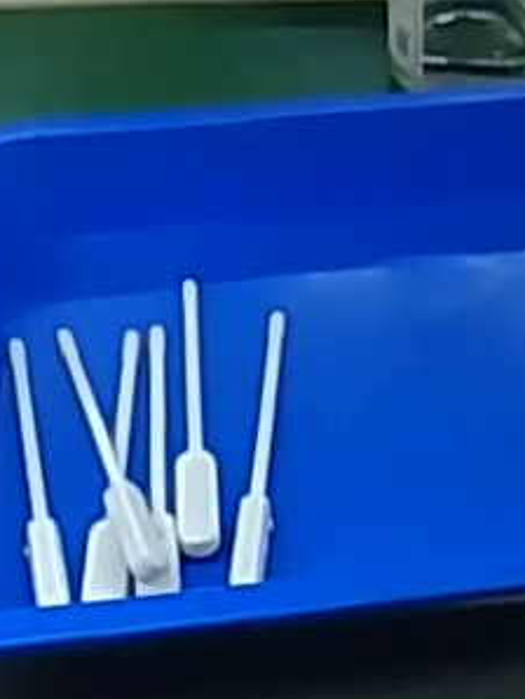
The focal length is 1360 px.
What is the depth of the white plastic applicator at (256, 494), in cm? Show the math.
Endpoints: (285, 315), (243, 587)
Physical size ~ 10.2 cm
Apparent size = sqrt((285 - 243)**2 + (587 - 315)**2) = 275 px
Depth = focal length * physical size / apparent size = 1360 * 10.2 / 275 = 50.4 cm
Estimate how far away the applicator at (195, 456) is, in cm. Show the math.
Endpoints: (186, 279), (201, 559)
Physical size ~ 10.7 cm
Apparent size = sqrt((201 - 186)**2 + (559 - 279)**2) = 280 px
Depth = focal length * physical size / apparent size = 1360 * 10.7 / 280 = 52.0 cm
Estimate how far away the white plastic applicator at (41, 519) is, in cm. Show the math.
Endpoints: (10, 340), (54, 607)
Physical size ~ 9.8 cm
Apparent size = sqrt((54 - 10)**2 + (607 - 340)**2) = 271 px
Depth = focal length * physical size / apparent size = 1360 * 9.8 / 271 = 49.2 cm
